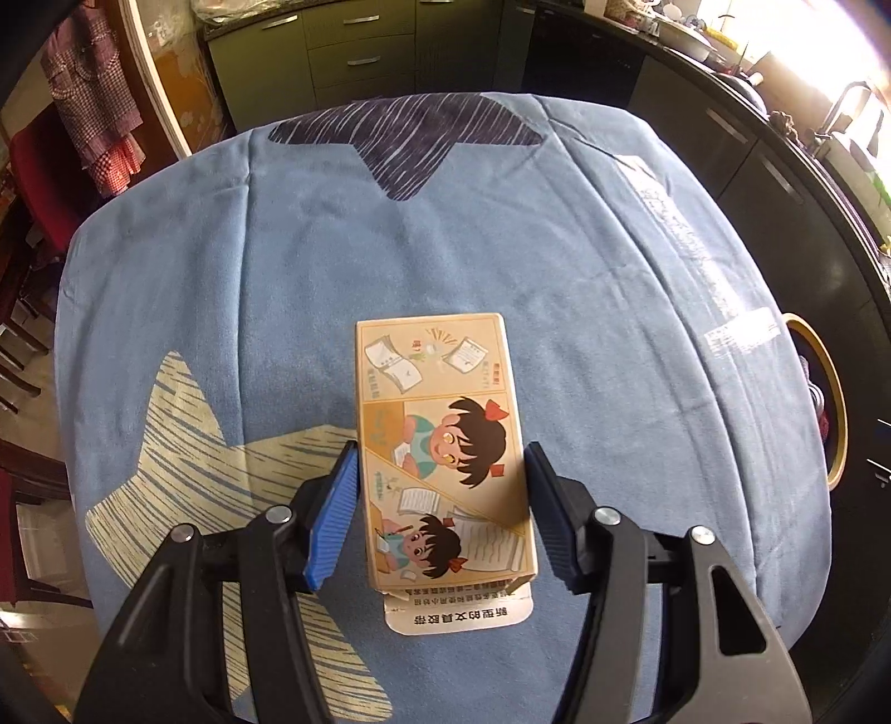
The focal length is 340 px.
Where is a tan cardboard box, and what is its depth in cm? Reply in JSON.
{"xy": [439, 383], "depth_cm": 11.3}
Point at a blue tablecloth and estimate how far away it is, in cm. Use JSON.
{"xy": [278, 250], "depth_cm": 18.9}
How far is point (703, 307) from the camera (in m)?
0.188
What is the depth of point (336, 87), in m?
1.091
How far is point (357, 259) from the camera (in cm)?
18.8
